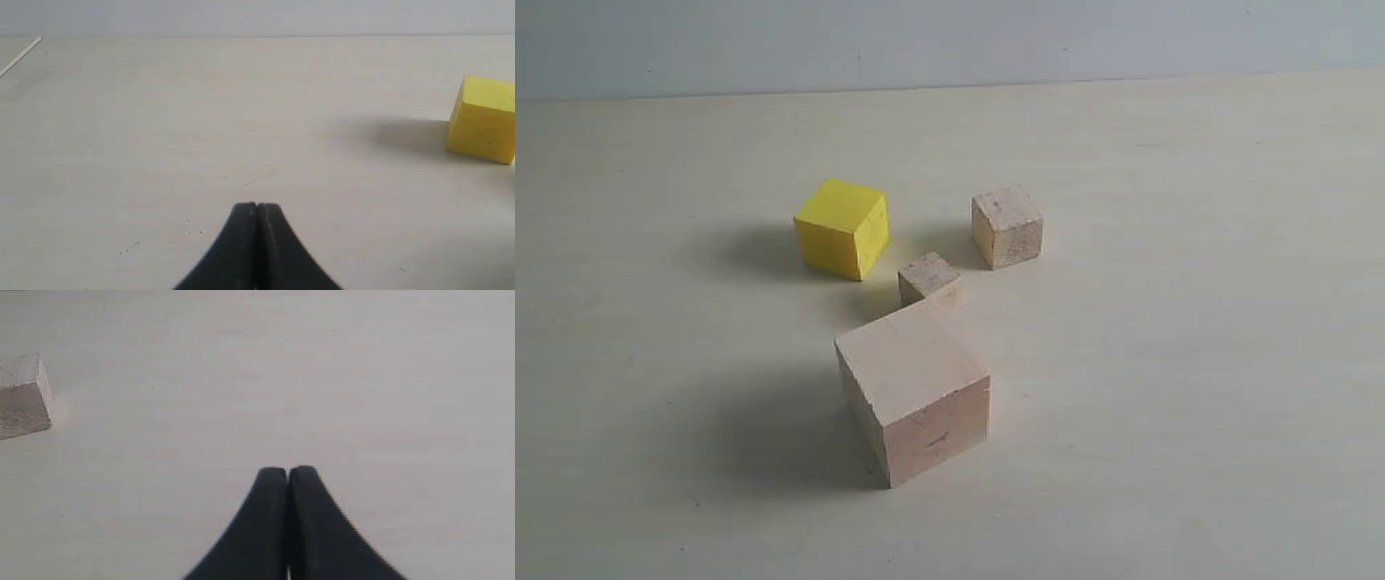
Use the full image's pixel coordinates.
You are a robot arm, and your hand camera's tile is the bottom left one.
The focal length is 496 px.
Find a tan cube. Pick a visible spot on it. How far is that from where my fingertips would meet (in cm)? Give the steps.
Where the fingertips would meet: pixel (288, 506), depth ≈ 12.0 cm
Tan cube: pixel (13, 396), depth ≈ 41.2 cm
Forward = object depth - fingertip depth = 41.2 - 12.0 = 29.2 cm
Right of the fingertips ≈ -22.2 cm
Down from the fingertips ≈ -0.9 cm
Total distance = sqrt(forward^2 + right^2 + down^2) = sqrt(29.2^2 + (-22.2)^2 + (-0.9)^2) = 36.7 cm
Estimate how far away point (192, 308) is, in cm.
63.6
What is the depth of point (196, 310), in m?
0.630
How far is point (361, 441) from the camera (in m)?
0.417
